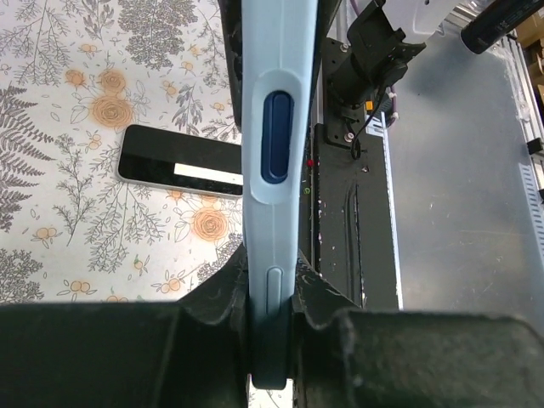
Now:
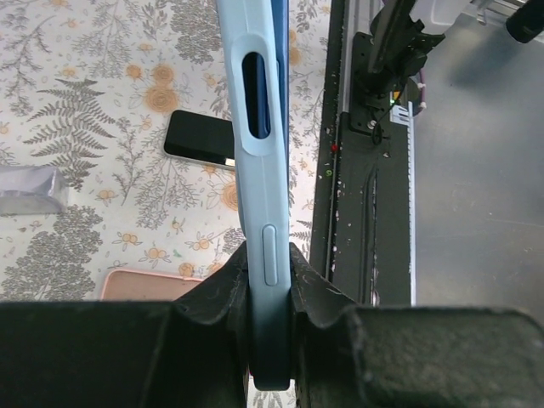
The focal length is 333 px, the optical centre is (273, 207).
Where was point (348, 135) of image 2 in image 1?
[325, 149]
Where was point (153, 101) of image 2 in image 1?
[102, 114]
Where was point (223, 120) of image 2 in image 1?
[187, 135]
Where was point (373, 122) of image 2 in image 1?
[350, 135]
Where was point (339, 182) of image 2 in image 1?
[319, 201]
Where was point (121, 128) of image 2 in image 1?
[63, 148]
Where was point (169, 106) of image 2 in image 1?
[122, 120]
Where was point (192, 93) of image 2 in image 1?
[149, 103]
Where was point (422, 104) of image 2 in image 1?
[395, 115]
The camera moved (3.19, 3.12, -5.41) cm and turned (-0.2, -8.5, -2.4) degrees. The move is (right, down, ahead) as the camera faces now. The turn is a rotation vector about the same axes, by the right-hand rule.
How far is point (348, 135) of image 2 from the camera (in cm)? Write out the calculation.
In image 1: (325, 149)
Lens distortion: small
Without the rotation = (325, 149) rotated by (0.2, 8.5, 2.4) degrees = (380, 149)
Shift in x = 380 - 348 = 32 px
Pixels from centre = 380 - 273 = 107 px
Depth = (focal length * move right - pixels from centre * move ahead) / shift = (333 * 3.19 - 107 * (-5.41)) / 32 = (1062.27 - (-578.87)) / 32 = 1641.14 / 32 = 51.3 cm
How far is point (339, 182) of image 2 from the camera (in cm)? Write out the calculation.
In image 1: (319, 201)
Lens distortion: small
Without the rotation = (319, 201) rotated by (0.2, 8.5, 2.4) degrees = (371, 203)
Shift in x = 371 - 339 = 32 px
Pixels from centre = 371 - 273 = 98 px
Depth = (focal length * move right - pixels from centre * move ahead) / shift = (333 * 3.19 - 98 * (-5.41)) / 32 = (1062.27 - (-530.18)) / 32 = 1592.45 / 32 = 49.8 cm
